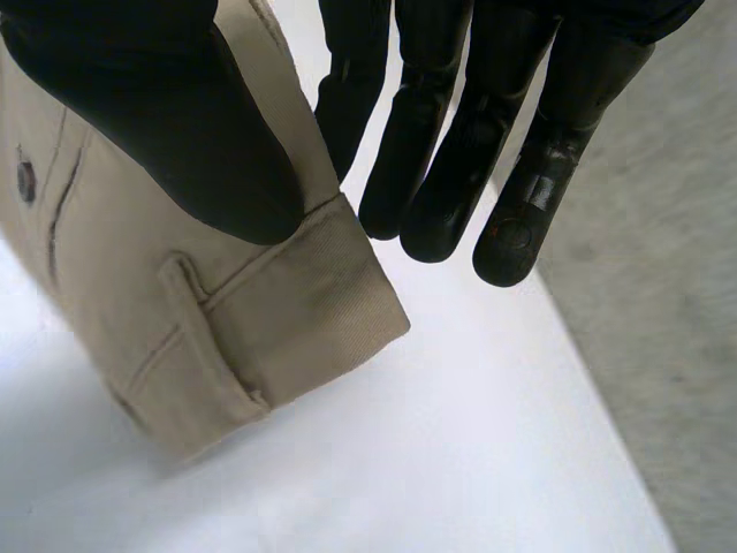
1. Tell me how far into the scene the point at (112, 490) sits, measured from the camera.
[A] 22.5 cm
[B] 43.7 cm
A
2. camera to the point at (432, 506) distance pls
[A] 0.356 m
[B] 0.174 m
A
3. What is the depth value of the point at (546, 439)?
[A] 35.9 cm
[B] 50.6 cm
B
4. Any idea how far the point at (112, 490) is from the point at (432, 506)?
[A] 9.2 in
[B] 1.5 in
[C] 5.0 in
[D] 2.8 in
A
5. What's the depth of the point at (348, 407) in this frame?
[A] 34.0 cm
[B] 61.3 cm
A
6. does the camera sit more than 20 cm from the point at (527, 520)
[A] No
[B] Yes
B
